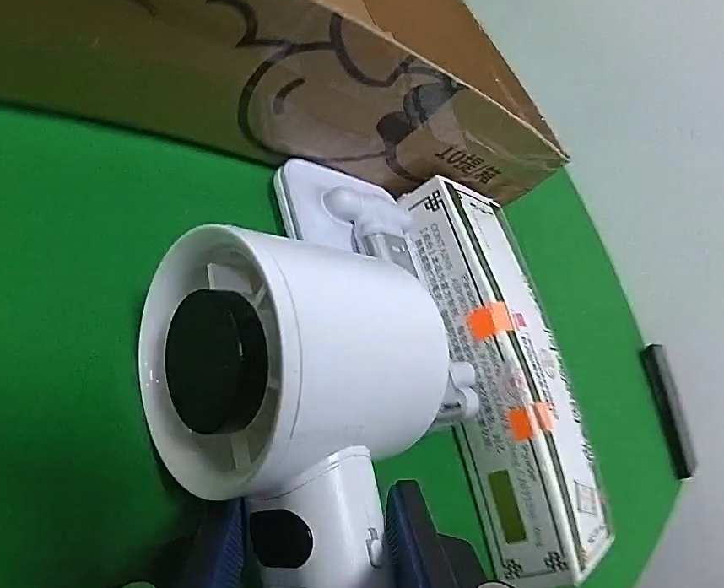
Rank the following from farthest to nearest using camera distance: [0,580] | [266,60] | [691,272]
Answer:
1. [691,272]
2. [266,60]
3. [0,580]

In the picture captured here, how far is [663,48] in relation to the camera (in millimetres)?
602

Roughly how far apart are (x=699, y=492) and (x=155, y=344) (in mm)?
707

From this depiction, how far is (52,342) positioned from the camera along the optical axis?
105 mm

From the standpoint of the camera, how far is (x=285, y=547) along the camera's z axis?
3.81 inches

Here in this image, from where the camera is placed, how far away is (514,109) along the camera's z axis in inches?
10.92

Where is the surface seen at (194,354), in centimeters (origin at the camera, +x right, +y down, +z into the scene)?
(-3.5, 1.2, 10.4)

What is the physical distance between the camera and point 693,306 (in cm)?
58.3

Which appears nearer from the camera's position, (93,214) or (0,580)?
(0,580)

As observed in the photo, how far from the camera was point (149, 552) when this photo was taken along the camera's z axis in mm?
100

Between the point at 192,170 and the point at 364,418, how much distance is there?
0.105 metres

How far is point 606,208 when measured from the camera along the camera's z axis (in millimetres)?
670

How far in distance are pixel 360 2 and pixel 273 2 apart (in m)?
0.283

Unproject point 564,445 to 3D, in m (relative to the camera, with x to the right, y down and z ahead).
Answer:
(0.084, 0.060, 0.194)

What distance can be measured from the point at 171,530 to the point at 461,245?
15.3 centimetres

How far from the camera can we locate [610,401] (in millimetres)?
371

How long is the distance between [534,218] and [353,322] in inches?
13.24

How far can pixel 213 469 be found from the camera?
103mm

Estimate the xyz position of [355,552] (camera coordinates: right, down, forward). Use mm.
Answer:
(-1, 52, 96)

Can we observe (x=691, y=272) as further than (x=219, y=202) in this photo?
Yes

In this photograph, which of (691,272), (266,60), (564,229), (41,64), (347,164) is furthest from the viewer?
(691,272)
